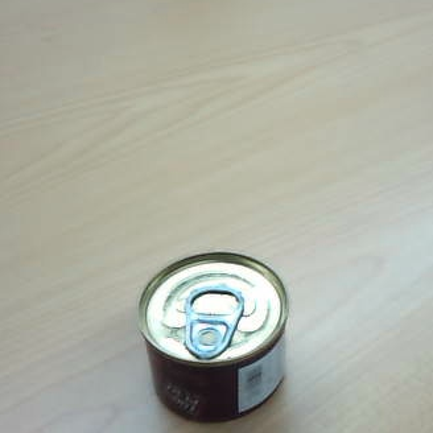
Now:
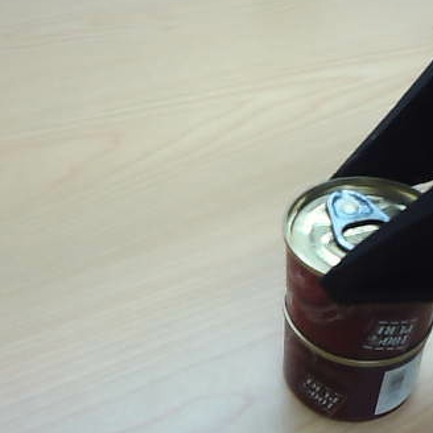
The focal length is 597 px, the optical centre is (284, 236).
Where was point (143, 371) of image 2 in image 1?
[5, 395]
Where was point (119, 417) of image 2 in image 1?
out of view
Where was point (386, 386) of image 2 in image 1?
[243, 383]
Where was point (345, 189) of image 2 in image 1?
moved
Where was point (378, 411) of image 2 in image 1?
[241, 408]
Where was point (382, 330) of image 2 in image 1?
moved
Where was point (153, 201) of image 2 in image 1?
[23, 218]
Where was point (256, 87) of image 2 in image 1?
[135, 95]
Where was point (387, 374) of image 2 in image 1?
[240, 370]
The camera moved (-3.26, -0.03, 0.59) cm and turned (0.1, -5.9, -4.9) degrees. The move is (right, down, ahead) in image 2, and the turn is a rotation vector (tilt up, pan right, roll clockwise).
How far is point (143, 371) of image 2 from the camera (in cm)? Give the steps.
Match in image 1: (5, 395)
Lens distortion: small
With the camera's turn undone = (5, 395) rotated by (-0.1, 5.9, 4.9) degrees = (65, 369)
Parallax in x = 65 − 143 = -78 px
Pixels from centre = 65 − 284 = -219 px
Depth = (focal length × move right − pixels from centre × move ahead) ÷ parallax = (597 × (-3.26) − (-219) × 0.59) ÷ (-78) = (-1946.22 − (-129.21)) ÷ (-78) = -1817.01 ÷ (-78) = 23.3 cm
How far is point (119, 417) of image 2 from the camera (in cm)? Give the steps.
Match in image 1: out of view, so can't triangulate
Depth ≈ 22.5 cm
